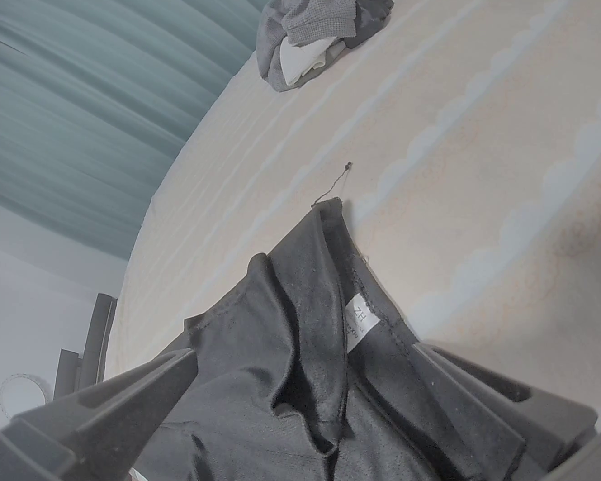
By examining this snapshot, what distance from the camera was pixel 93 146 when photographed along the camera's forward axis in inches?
51.48

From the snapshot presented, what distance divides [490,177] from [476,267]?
0.148ft

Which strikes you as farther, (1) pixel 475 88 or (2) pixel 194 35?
(2) pixel 194 35

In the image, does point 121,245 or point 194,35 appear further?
point 121,245

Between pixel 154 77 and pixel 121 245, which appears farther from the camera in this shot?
pixel 121 245

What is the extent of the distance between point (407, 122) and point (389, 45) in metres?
0.127

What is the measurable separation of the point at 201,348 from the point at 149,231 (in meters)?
0.864

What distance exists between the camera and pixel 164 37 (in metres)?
0.966

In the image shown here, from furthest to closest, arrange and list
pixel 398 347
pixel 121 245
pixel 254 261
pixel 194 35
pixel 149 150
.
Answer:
1. pixel 121 245
2. pixel 149 150
3. pixel 194 35
4. pixel 254 261
5. pixel 398 347

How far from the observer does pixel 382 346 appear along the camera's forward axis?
103mm

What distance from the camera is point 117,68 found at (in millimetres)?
1002

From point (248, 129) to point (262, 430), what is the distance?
409 millimetres

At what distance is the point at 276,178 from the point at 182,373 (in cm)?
19.7

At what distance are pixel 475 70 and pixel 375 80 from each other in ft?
0.298

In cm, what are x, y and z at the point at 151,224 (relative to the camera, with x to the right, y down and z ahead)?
(-63.6, -6.4, 89.6)

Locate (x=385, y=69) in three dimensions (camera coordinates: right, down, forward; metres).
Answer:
(0.078, -0.155, 0.177)

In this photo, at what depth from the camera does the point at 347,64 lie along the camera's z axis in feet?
0.751

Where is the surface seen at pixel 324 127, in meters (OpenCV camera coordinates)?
(0.024, -0.107, 0.209)

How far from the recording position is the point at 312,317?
122mm

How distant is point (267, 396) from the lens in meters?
0.113

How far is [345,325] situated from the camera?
0.116 m

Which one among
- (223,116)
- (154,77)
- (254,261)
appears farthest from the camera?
(154,77)

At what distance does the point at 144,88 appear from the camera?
45.34 inches
